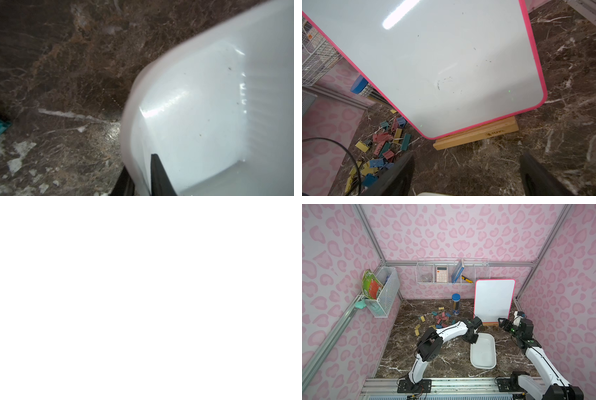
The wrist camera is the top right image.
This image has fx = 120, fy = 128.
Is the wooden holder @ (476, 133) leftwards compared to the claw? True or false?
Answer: False
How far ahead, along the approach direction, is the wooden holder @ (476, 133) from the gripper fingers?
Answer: 11.3 centimetres
